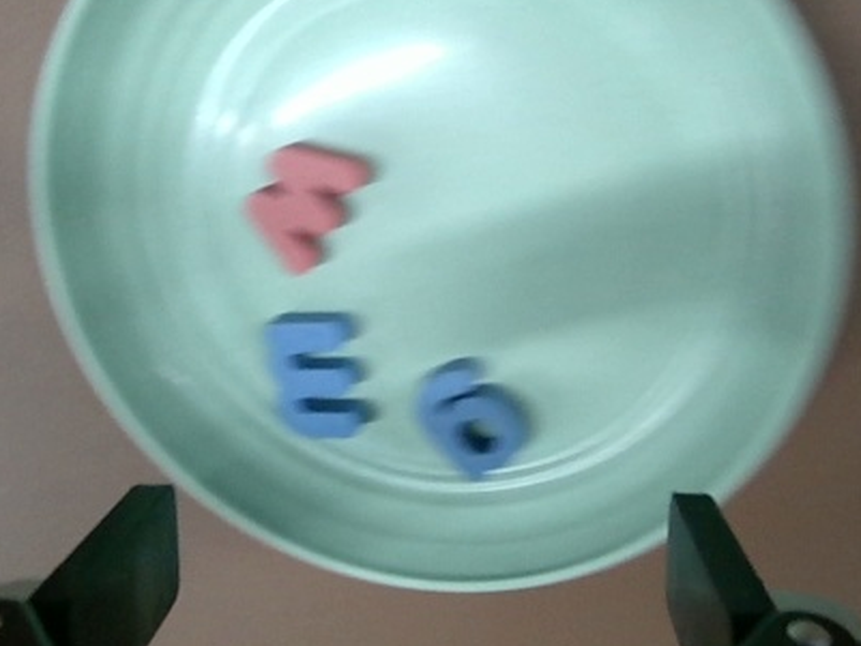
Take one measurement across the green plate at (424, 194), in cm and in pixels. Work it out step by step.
True span ≈ 19.9 cm
Endpoints: (33, 194), (849, 194)
Apparent span = 849 − 33 = 816 px
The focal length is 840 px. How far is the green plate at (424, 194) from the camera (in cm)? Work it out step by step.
Distance = focal length × true span ÷ apparent span = 840 × 19.9 ÷ 816 = 20.5 cm
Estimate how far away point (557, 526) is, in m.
0.229
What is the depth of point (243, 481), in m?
0.241
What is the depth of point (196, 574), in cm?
27.8
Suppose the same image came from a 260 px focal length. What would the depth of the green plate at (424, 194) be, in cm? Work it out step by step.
Distance = focal length × true span ÷ apparent span = 260 × 19.9 ÷ 816 = 6.3 cm
